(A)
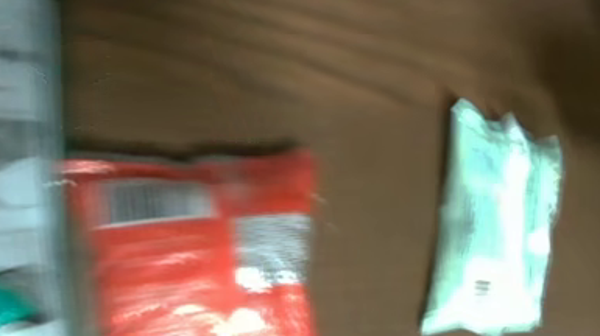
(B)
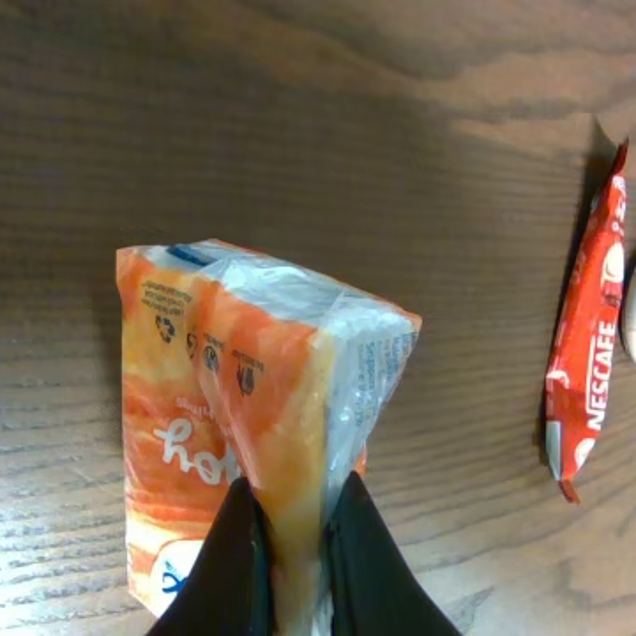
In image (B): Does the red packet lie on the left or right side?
Right
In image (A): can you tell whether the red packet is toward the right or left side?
Left
